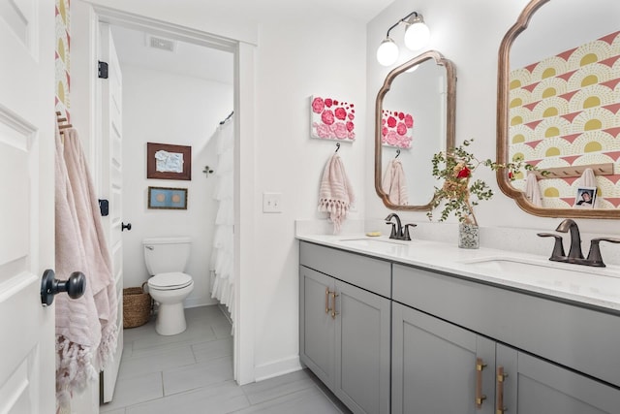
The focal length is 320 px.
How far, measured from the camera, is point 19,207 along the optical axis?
21.4 inches

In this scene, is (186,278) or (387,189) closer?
(387,189)

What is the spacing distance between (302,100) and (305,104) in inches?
1.2

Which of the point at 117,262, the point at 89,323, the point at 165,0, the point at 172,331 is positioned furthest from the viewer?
the point at 172,331

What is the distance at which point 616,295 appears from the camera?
73 centimetres

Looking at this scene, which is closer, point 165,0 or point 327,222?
point 165,0

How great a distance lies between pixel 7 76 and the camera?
1.63 ft

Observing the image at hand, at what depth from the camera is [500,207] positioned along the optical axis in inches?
58.2

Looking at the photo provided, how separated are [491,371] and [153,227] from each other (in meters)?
3.01

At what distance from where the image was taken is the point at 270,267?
1971 mm

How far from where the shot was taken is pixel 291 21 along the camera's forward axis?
2.01 meters

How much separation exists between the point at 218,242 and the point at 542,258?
2.49 metres

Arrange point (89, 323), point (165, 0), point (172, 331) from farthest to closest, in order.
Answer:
point (172, 331) → point (165, 0) → point (89, 323)

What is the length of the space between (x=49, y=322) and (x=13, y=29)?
57cm

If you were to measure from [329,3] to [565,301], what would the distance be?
2077 mm

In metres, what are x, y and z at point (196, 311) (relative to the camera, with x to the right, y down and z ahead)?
(-1.12, 1.03, 3.12)

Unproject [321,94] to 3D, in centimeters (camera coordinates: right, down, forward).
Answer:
(7, -75, 211)

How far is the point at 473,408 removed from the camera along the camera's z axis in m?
0.97

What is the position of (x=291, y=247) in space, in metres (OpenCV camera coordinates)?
(-0.12, 0.26, 2.03)

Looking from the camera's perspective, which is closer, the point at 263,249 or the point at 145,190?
the point at 263,249

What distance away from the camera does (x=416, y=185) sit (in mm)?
1947

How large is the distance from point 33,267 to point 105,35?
1.57m

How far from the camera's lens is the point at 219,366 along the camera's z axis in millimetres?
2062
